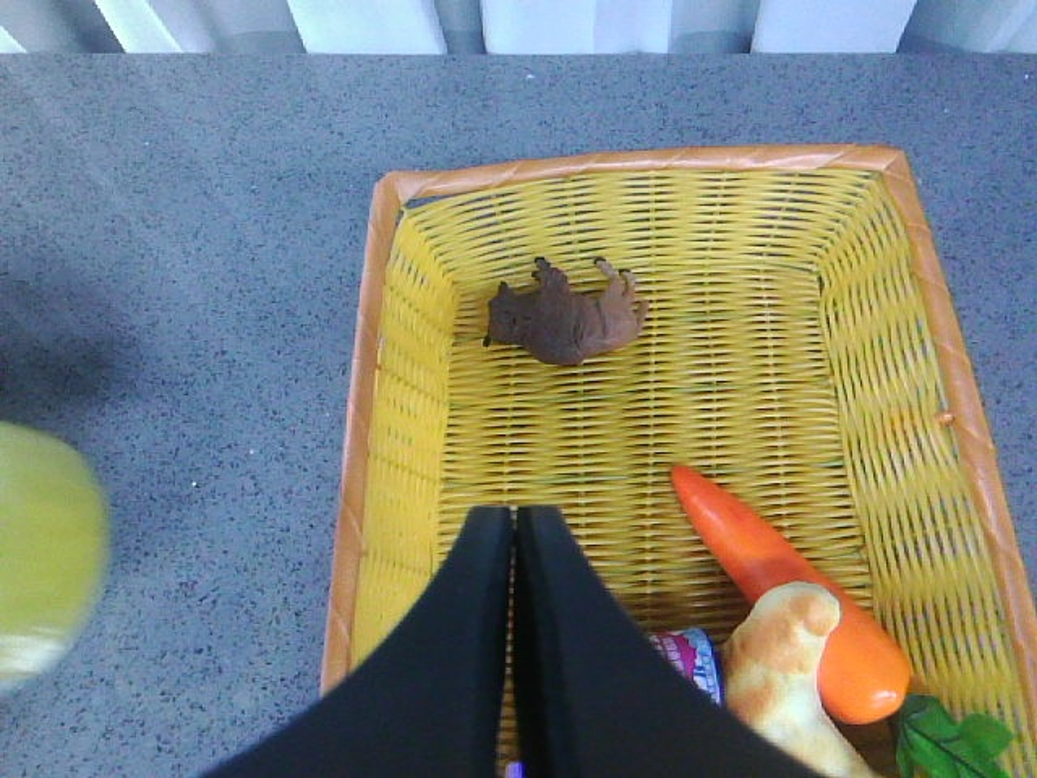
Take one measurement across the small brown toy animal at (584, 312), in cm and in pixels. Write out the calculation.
Real size ≈ 9.0 cm
Opposite edges: (490, 312), (647, 312)
Size in pixels = 647 - 490 = 157 px
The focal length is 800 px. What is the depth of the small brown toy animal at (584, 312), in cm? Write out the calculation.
Distance from the camera = focal length · real size / size in pixels = 800 · 9.0 / 157 = 45.9 cm
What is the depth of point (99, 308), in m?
0.49
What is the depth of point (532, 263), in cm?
46.0
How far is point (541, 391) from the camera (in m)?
0.44
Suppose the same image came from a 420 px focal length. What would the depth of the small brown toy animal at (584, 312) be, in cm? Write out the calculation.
Distance from the camera = focal length · real size / size in pixels = 420 · 9.0 / 157 = 24.1 cm
